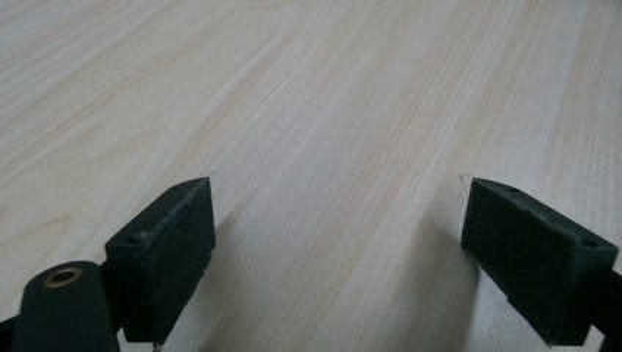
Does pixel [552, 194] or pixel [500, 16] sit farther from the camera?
Pixel [500, 16]

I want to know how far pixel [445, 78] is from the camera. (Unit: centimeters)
13.7 centimeters

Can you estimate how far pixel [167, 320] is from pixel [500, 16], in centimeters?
18.9 centimeters

